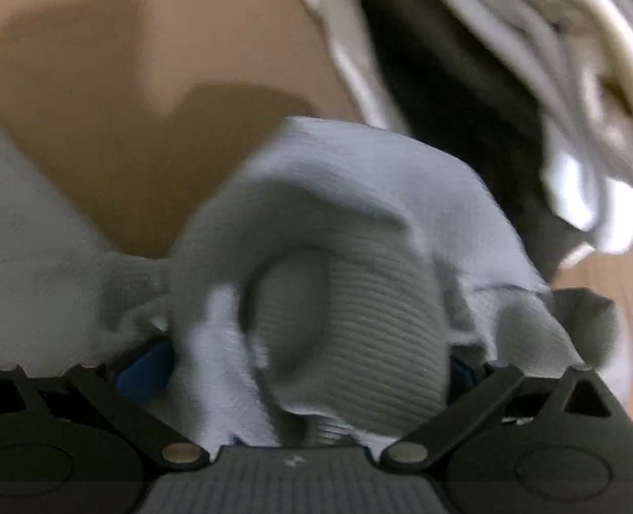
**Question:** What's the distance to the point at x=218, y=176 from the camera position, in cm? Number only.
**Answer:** 16.4

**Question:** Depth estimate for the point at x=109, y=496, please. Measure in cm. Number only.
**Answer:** 4.6

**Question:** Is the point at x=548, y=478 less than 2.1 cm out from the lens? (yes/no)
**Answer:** no

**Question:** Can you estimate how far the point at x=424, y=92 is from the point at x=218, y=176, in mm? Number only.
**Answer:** 142

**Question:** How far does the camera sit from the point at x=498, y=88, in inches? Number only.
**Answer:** 7.1

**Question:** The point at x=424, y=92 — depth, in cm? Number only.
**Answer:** 21.7

